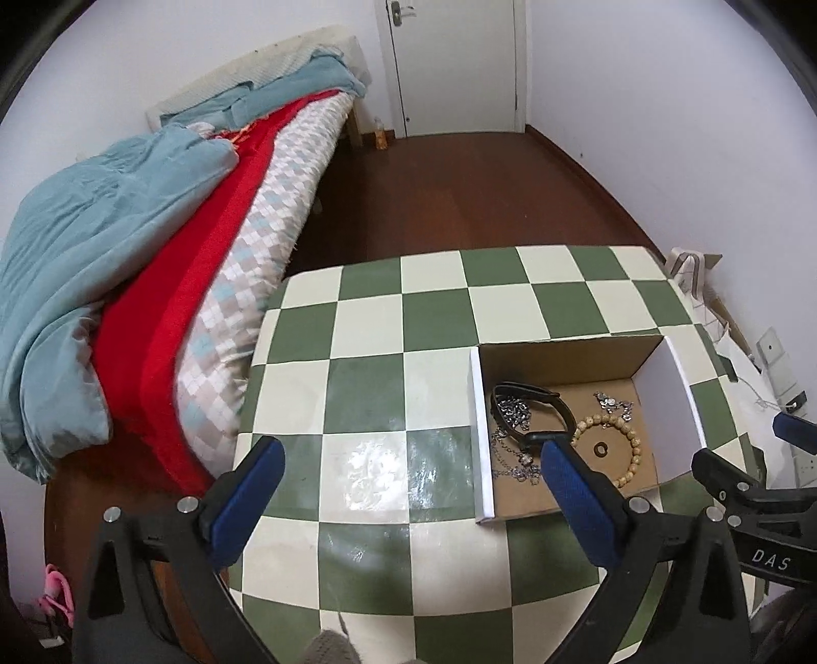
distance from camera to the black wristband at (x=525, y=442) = 21.5 cm
